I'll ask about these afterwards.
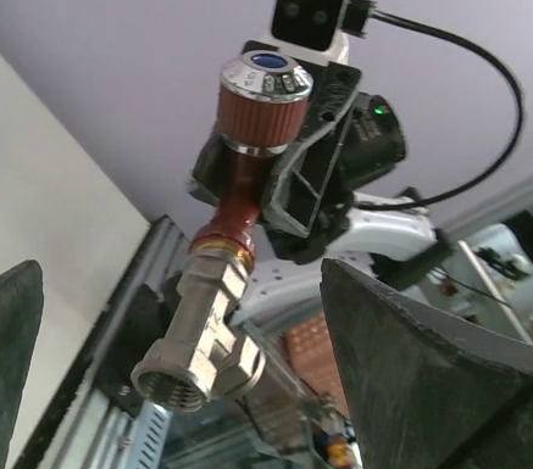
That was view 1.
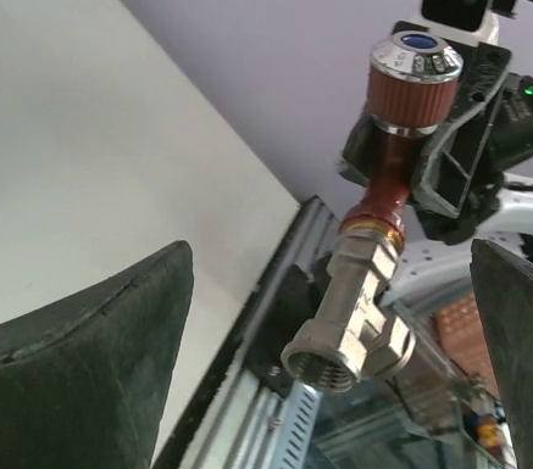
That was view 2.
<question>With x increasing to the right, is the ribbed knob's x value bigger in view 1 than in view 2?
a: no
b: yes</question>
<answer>a</answer>
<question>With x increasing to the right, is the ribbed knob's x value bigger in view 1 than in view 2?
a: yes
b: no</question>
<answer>b</answer>
